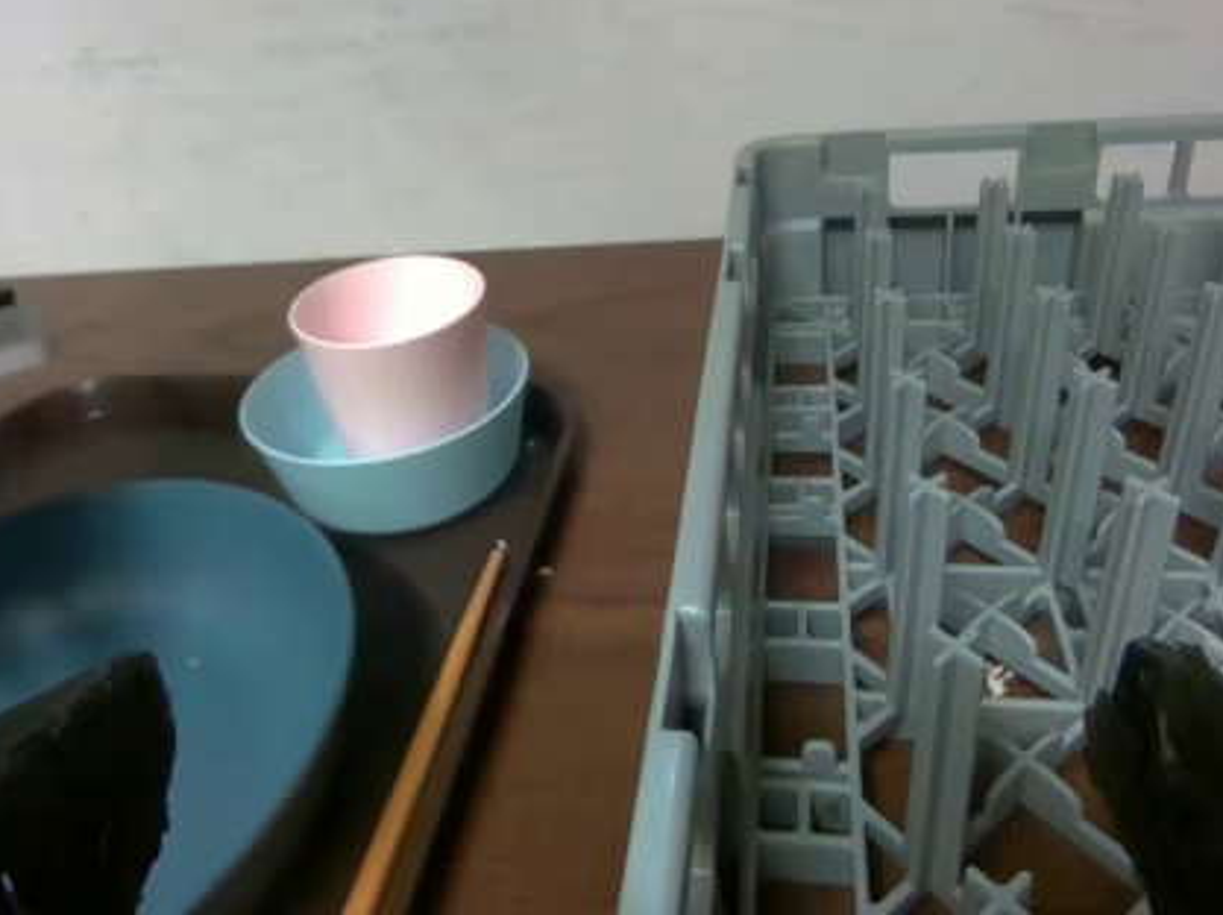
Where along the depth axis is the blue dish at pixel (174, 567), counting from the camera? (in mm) 334 mm
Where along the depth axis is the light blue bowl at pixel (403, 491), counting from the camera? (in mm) 363 mm
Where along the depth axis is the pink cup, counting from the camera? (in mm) 349 mm
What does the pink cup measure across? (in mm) 67 mm
